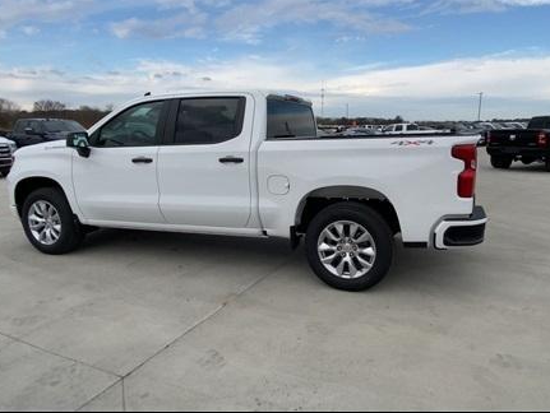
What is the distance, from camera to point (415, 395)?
2.56 metres

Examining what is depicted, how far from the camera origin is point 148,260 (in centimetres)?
524

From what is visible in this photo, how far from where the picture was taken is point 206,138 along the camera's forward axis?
14.9 feet

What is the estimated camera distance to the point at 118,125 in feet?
16.6

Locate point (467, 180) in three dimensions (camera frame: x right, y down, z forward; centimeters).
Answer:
(164, -22, 352)

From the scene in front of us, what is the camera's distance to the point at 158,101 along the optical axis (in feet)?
15.9

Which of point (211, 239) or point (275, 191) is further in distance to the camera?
point (211, 239)

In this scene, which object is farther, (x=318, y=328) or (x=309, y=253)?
(x=309, y=253)

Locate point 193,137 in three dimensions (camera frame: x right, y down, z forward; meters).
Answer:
(-0.85, -0.74, 4.63)

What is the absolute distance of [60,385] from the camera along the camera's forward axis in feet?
9.48

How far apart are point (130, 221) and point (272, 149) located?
199 centimetres

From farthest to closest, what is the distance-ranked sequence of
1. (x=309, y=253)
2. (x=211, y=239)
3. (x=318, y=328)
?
(x=211, y=239) > (x=309, y=253) > (x=318, y=328)

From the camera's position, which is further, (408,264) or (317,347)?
(408,264)

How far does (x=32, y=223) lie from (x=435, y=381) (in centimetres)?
509

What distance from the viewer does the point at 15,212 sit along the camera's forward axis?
19.1 ft

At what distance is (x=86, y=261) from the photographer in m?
5.30

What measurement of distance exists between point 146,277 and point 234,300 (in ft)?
3.89

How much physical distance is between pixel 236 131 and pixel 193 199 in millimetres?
860

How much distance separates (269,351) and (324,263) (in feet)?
3.90

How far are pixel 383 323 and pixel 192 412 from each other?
162cm

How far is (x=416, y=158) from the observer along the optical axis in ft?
11.9

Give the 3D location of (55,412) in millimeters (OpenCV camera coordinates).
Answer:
(-1230, 1161, 2651)

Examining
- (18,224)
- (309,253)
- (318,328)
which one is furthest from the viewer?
(18,224)
